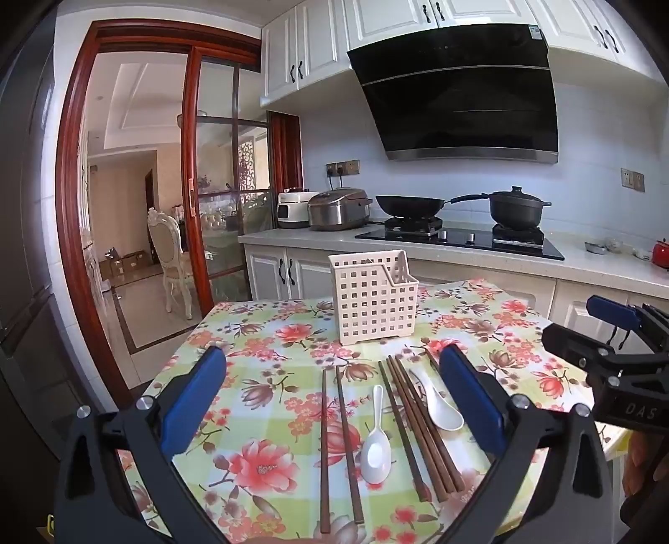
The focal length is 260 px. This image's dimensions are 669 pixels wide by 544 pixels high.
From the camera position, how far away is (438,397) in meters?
0.290

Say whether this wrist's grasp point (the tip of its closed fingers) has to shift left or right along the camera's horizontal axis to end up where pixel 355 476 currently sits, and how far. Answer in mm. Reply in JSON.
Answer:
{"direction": "right", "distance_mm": 22}

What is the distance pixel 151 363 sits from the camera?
4.937 feet

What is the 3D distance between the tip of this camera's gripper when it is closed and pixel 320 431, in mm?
208

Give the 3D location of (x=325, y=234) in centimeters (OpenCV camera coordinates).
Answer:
(-3.9, -19.6, 122.4)

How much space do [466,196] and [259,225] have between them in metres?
1.366

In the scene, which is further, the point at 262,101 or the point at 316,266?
the point at 262,101

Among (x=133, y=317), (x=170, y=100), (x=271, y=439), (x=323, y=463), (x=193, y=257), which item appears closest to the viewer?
(x=323, y=463)

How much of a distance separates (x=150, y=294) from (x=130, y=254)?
2460mm

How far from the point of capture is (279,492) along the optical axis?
186mm

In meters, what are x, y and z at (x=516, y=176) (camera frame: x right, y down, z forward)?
(0.903, -0.488, 0.970)

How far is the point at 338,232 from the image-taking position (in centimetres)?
123.1

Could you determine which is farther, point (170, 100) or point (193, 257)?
point (170, 100)

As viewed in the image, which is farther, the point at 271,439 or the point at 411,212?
the point at 411,212

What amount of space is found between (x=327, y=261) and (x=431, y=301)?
0.561 metres

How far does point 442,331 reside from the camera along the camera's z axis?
471mm

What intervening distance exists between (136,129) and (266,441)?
17.146ft

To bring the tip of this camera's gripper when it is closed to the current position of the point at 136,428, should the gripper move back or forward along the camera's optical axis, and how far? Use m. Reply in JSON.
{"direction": "back", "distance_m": 0.079}

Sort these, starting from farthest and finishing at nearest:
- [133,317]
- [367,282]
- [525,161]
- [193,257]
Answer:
[133,317], [193,257], [525,161], [367,282]

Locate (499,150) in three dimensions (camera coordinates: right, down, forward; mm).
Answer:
(761, -573, 906)

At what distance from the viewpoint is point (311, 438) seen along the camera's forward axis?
259 mm

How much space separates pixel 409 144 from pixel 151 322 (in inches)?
108.09

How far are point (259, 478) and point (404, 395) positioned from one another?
0.702ft

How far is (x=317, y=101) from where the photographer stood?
1393 millimetres

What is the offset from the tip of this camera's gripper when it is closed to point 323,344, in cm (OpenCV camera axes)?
(-1.8, 9.3, 33.4)

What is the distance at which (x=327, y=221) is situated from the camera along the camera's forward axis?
4.244 ft

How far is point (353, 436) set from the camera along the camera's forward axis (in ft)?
0.851
